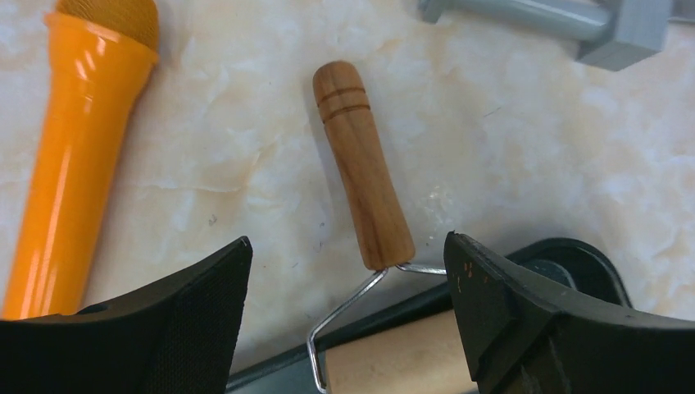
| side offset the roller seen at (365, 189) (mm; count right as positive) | 6 |
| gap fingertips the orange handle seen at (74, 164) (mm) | 148 |
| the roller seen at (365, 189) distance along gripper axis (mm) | 44 |
